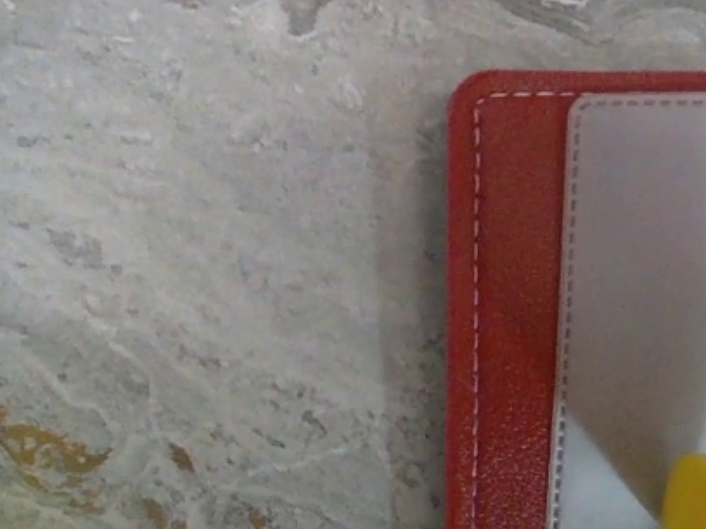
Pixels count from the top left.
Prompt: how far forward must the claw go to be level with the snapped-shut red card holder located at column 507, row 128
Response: 23 mm

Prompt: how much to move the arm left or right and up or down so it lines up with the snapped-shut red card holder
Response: 25 mm to the right, 45 mm up

